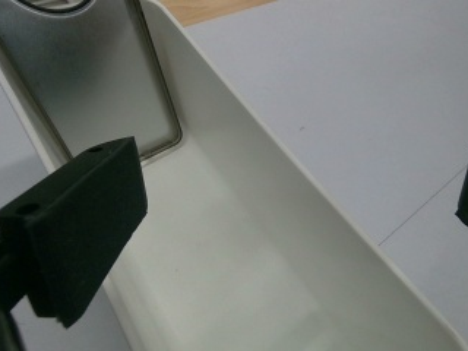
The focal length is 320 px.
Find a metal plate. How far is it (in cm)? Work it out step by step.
Pixel: (89, 81)
Edges: (26, 90), (153, 49)
Size in pixels = √((153 - 26)² + (90 - 49)²) = 133 px
True size ≈ 7.9 cm
Depth = focal length × true size / size in pixels = 320 × 7.9 / 133 = 19.0 cm
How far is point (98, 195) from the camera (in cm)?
6.9
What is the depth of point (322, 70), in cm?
34.2
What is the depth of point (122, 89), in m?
0.218
